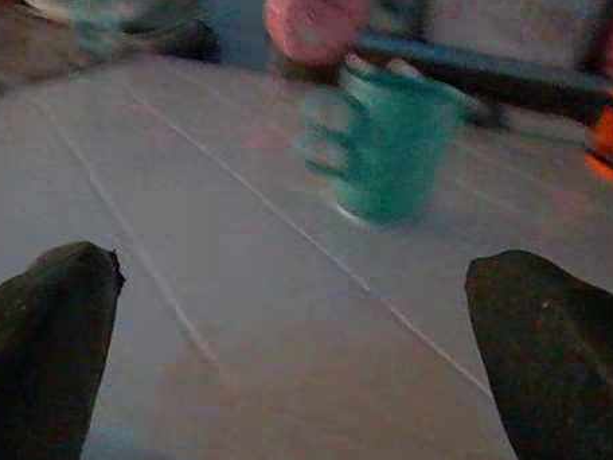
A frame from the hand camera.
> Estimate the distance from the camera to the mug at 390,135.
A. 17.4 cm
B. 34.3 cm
B. 34.3 cm
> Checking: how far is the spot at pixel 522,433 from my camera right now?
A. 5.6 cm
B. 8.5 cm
B. 8.5 cm
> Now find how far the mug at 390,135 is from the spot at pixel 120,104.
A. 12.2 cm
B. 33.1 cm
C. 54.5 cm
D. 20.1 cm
B. 33.1 cm
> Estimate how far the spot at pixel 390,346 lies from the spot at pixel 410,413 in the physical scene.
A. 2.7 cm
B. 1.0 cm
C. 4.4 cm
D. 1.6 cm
C. 4.4 cm
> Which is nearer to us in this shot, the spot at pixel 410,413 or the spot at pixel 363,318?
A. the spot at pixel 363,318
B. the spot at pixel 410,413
B. the spot at pixel 410,413
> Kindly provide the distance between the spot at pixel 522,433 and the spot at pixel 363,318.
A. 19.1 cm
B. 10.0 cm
A. 19.1 cm
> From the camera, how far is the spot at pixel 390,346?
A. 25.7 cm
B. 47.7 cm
A. 25.7 cm
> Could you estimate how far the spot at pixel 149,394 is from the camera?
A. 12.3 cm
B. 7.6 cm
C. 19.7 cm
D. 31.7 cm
C. 19.7 cm
